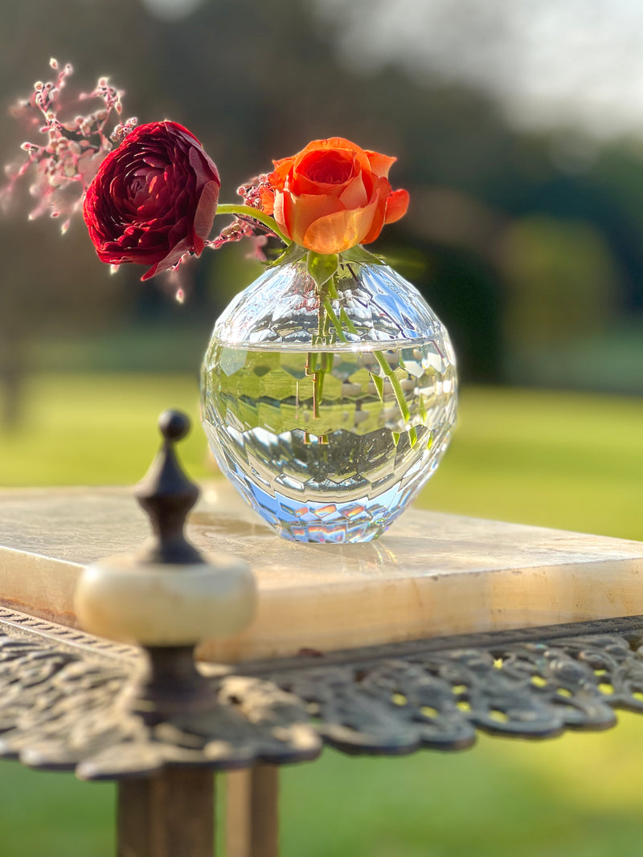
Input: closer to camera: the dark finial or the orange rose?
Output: The dark finial
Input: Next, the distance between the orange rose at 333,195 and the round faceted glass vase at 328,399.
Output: About 3.2 in
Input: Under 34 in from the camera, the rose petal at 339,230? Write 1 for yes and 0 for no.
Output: 1
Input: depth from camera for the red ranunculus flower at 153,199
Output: About 23.1 in
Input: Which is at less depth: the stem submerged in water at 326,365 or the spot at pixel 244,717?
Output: The spot at pixel 244,717
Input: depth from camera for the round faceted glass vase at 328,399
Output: About 24.6 in
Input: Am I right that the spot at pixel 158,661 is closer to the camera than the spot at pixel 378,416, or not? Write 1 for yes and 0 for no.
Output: 1
